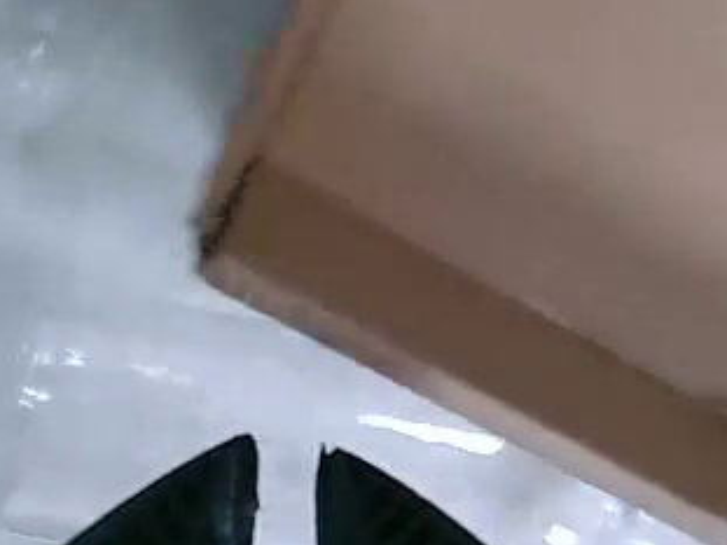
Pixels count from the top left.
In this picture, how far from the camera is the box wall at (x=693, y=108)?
17.3 cm
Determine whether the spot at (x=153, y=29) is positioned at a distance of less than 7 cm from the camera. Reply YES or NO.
NO
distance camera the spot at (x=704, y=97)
17.2 cm
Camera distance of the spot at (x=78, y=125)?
17.3 cm
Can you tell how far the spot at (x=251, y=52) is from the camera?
17.0 cm
